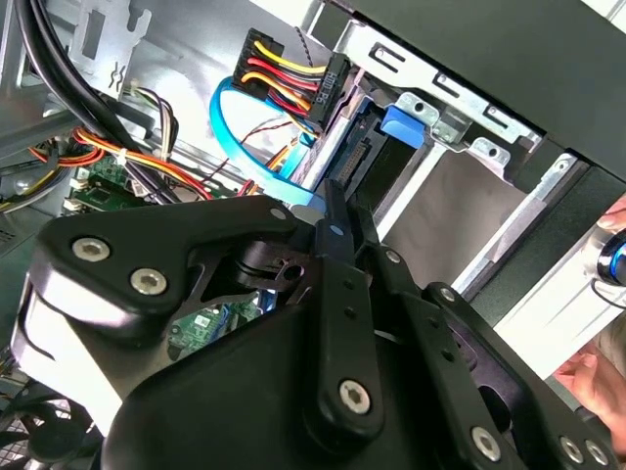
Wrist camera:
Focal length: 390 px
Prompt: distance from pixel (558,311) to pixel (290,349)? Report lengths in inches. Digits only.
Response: 15.8

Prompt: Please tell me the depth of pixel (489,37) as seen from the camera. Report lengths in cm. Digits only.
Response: 12.0

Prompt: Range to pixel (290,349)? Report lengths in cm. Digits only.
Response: 7.8

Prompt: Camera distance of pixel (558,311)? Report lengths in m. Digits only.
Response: 0.387

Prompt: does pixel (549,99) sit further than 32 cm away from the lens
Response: Nope

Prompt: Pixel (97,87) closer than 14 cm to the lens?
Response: Nope

